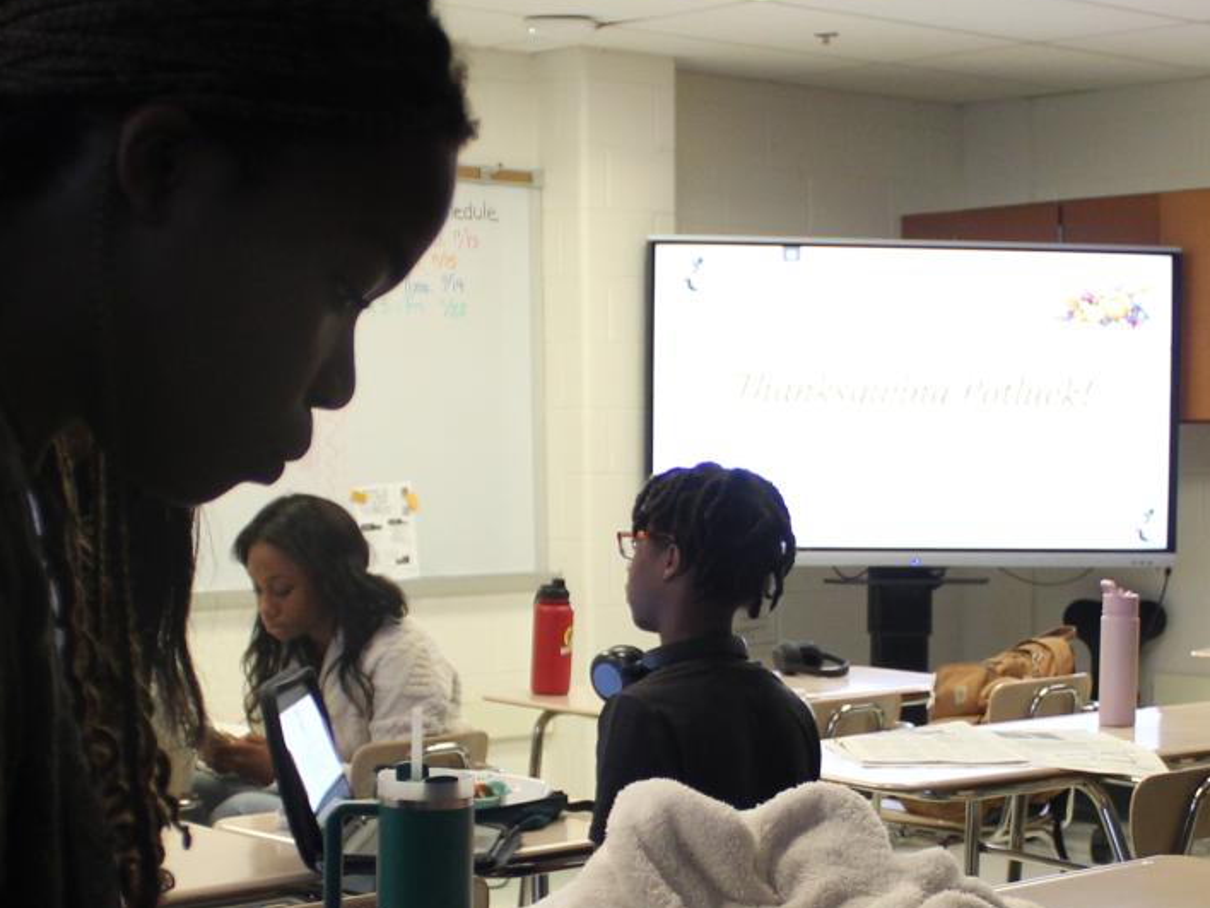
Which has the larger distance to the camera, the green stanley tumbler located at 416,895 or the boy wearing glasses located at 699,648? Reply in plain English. The boy wearing glasses is further.
